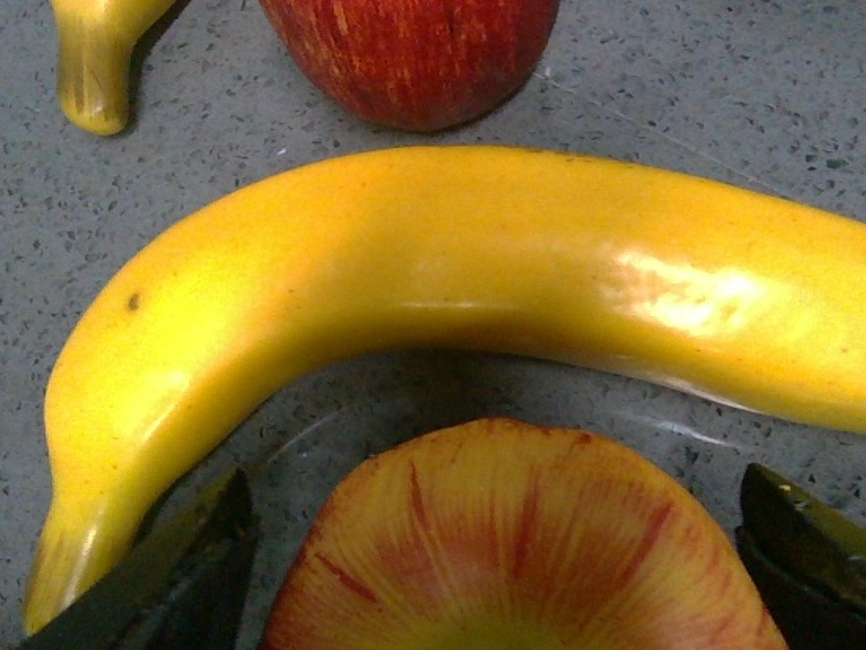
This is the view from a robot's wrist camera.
From where the picture was taken, the apple is about 6.9 centimeters away.
